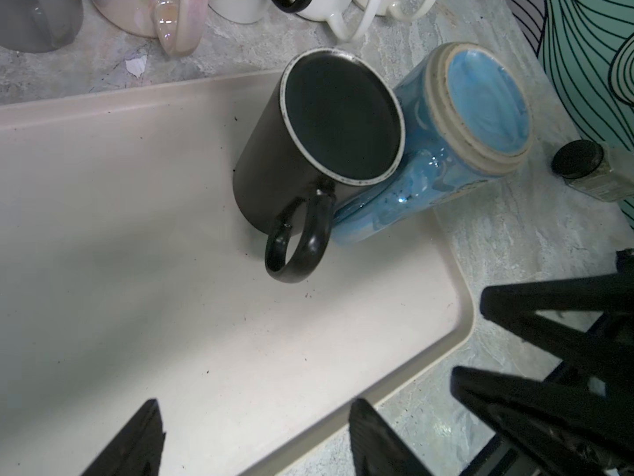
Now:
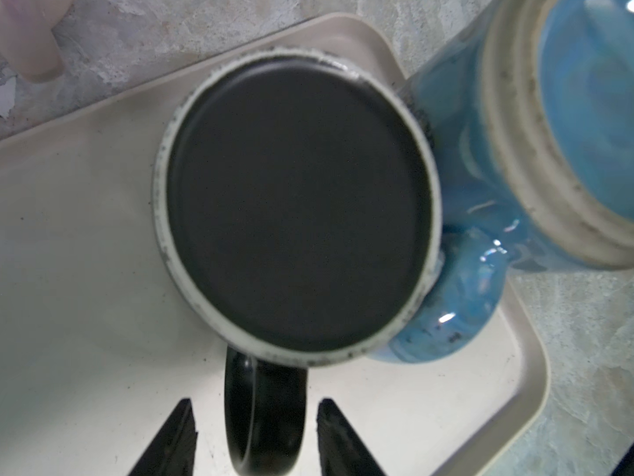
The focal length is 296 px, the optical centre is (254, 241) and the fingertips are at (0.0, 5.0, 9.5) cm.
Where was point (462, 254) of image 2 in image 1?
[414, 164]
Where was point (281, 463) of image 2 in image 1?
[309, 262]
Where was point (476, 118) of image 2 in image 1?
[422, 96]
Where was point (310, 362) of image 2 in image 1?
[342, 179]
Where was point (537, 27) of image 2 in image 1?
[447, 59]
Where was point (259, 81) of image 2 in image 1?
[324, 60]
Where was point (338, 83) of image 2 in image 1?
[359, 69]
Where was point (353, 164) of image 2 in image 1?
[364, 107]
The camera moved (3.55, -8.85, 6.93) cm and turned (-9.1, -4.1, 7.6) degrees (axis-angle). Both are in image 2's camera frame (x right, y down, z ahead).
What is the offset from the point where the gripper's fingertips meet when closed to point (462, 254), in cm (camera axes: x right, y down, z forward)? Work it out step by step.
Match in image 1: (414, 164)
Lens distortion: small
With the camera's turn undone = (414, 164) rotated by (9.1, 4.1, -7.6) degrees = (438, 82)
Shift in y = 82 − 254 = -172 px
Pixels from centre = 82 − 241 = -159 px
Depth = (focal length × move down − pixels from centre × move ahead) ÷ shift = (296 × (-8.85) − (-159) × 6.93) ÷ (-172) = (-2619.6 − (-1101.87)) ÷ (-172) = -1517.73 ÷ (-172) = 8.8 cm
Right of the camera = (x − centre x) × depth ÷ focal length = (462 − 254) × 8.8 ÷ 296 = 6.2 cm
Down from the camera = (y − centre y) × depth ÷ focal length = (254 − 241) × 8.8 ÷ 296 = 0.4 cm
Offset = (right, down, depth) − fingertips = (6.2, 0.4, 8.8) − (0.0, 5.0, 9.5) = (6.2, -4.6, -0.7) cm
Between the fingers? no
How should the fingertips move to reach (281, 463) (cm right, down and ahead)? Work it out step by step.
Match in image 1: (309, 262)
Lens distortion: small
With the camera's turn undone = (309, 262) rotated by (9.1, 4.1, -7.6) degrees = (331, 206)
Shift in y = 206 − 463 = -257 px
Pixels from centre = 206 − 241 = -35 px
Depth = (focal length × move down − pixels from centre × move ahead) ÷ shift = (296 × (-8.85) − (-35) × 6.93) ÷ (-257) = (-2619.6 − (-242.55)) ÷ (-257) = -2377.05 ÷ (-257) = 9.2 cm
Right of the camera ≈ 0.9 cm
Down from the camera ≈ 6.5 cm
Offset = (right, down, depth) − fingertips = (0.9, 6.5, 9.2) − (0.0, 5.0, 9.5) = (0.9, 1.5, -0.3) cm
Between the fingers? maybe
